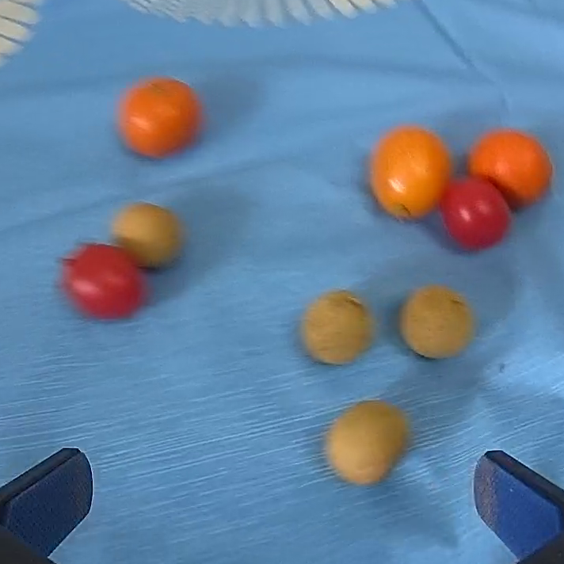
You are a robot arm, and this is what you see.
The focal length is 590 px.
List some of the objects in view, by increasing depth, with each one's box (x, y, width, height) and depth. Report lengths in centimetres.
light brown round fruit: [326, 400, 84, 86], 18.1 cm
light brown round fruit: [300, 291, 75, 74], 20.1 cm
light brown round fruit: [400, 285, 74, 74], 20.1 cm
red cherry tomato: [62, 244, 85, 75], 21.0 cm
light brown round fruit: [111, 203, 73, 66], 22.1 cm
red cherry tomato: [440, 177, 71, 73], 22.4 cm

